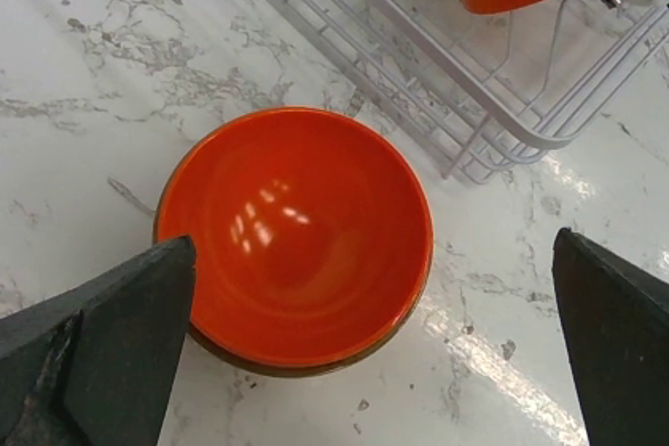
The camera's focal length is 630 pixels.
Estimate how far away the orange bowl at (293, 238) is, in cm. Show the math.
Physical size ~ 11.4 cm
Edges: (247, 115), (349, 362)
Apparent size = sqrt((349 - 247)**2 + (362 - 115)**2) = 267 px
Depth = focal length * physical size / apparent size = 630 * 11.4 / 267 = 26.9 cm
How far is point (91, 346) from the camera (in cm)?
9.7
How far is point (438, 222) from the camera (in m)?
0.365
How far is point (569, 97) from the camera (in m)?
0.413
